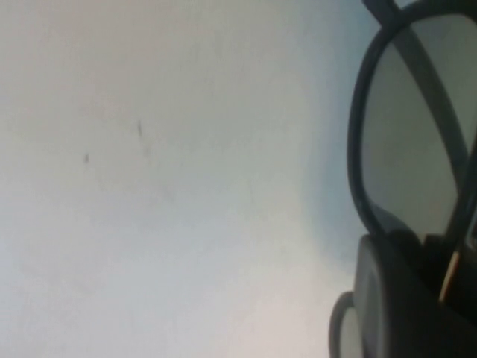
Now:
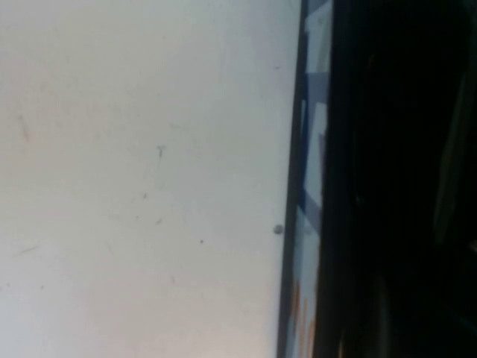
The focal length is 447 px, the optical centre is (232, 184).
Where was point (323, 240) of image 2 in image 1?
moved
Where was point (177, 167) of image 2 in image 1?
out of view
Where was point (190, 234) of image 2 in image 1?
out of view
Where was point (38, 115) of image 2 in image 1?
out of view
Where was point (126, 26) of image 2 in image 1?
out of view
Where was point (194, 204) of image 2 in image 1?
out of view
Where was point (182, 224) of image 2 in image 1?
out of view
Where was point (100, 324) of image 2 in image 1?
out of view
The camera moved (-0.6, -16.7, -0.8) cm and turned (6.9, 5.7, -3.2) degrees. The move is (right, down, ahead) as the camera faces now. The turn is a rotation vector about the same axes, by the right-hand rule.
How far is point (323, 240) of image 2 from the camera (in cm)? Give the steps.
In image 1: it moved, so can't triangulate
Estimated depth ≈ 11.6 cm
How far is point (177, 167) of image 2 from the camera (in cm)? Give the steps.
In image 1: out of view, so can't triangulate
Estimated depth ≈ 14.6 cm
